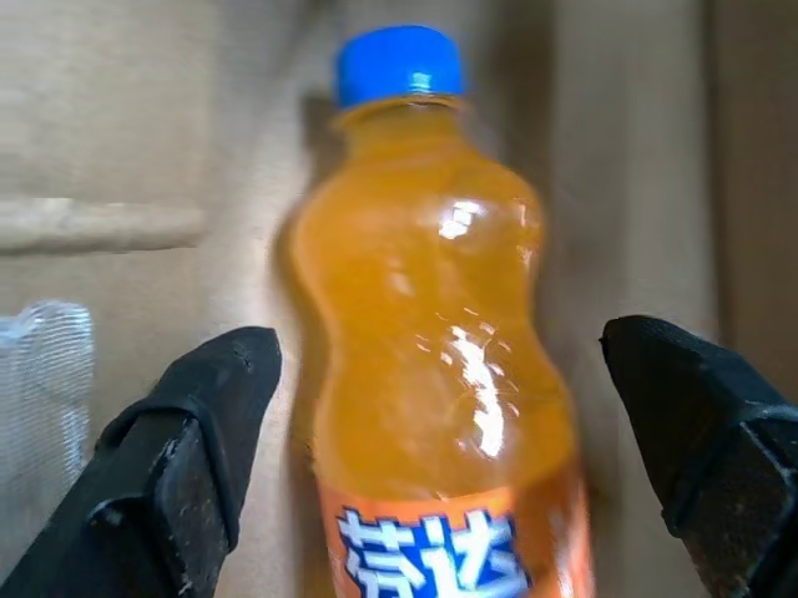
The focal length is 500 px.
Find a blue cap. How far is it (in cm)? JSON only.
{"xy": [399, 64], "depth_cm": 10.4}
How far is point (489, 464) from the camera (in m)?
0.09
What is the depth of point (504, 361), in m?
0.10
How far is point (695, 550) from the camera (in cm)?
7.2
